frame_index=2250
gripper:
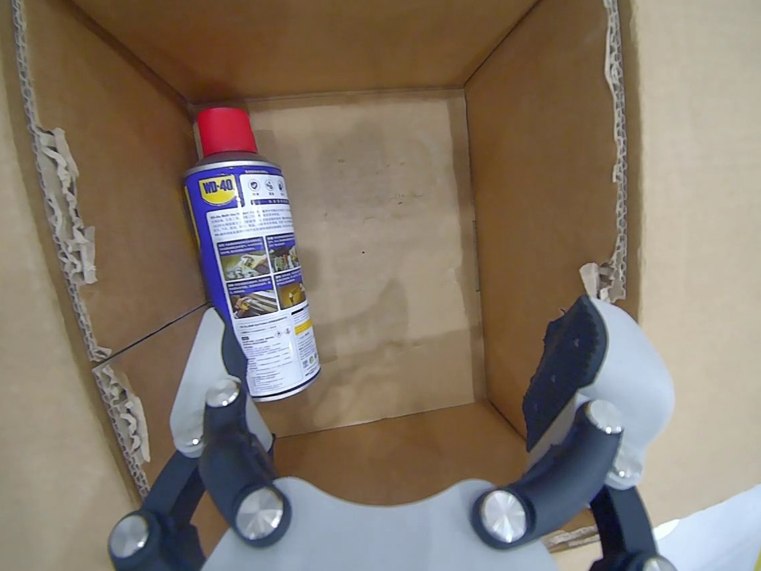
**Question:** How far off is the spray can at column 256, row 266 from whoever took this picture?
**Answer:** 20.2 cm.

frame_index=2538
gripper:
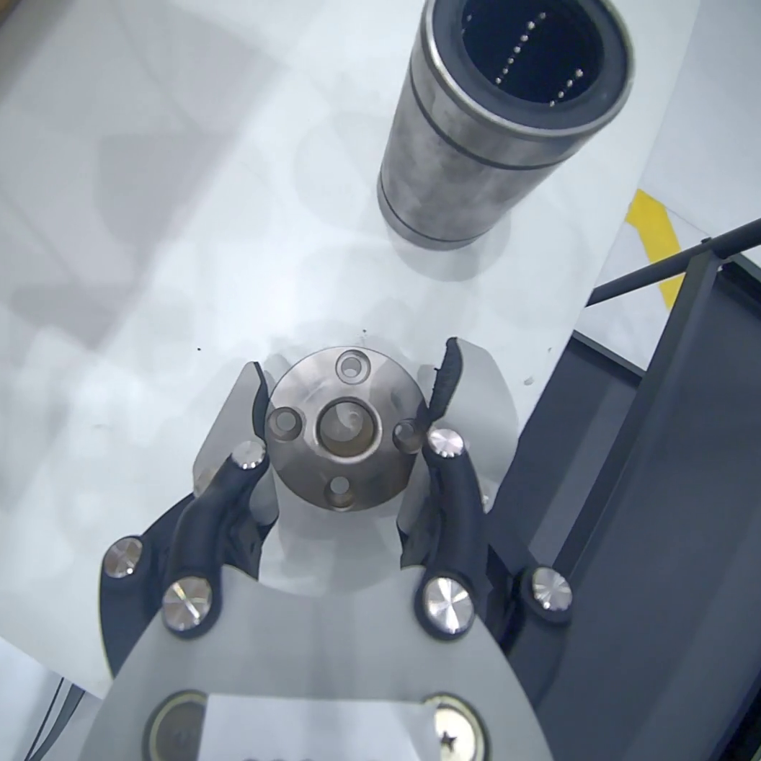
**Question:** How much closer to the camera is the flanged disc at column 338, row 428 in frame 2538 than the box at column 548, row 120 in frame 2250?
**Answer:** 6.0 cm.

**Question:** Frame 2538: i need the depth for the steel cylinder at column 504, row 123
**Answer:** 7.2 cm.

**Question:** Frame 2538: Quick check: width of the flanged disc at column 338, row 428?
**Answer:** 4.8 cm.

